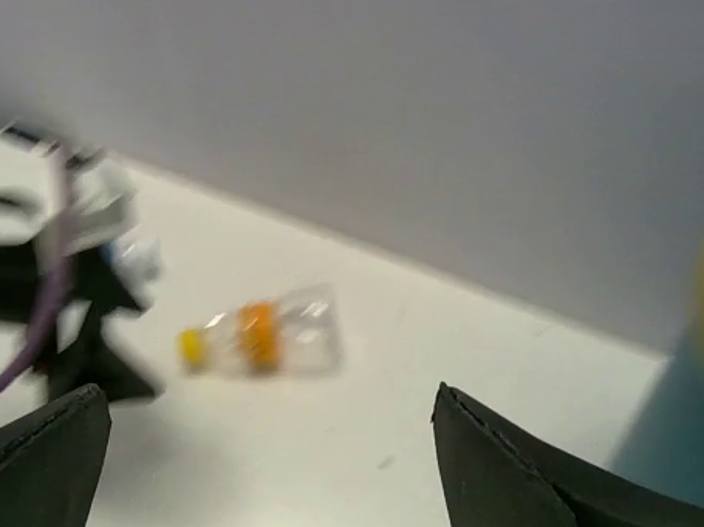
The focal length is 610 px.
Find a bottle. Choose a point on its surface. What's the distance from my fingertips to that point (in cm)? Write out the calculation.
Where the fingertips would meet: pixel (270, 401), depth: about 14.9 cm
Bottle: pixel (287, 333), depth: about 59.6 cm
Ahead = object depth - fingertip depth = 59.6 - 14.9 = 44.7 cm
Right of the fingertips: about -0.3 cm
Down from the fingertips: about -1.7 cm
Total distance = sqrt(ahead^2 + right^2 + down^2) = sqrt(44.7^2 + (-0.3)^2 + (-1.7)^2) = 44.7 cm
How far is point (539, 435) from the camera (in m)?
0.508
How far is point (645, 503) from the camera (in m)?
0.080
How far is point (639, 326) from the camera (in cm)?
54.0
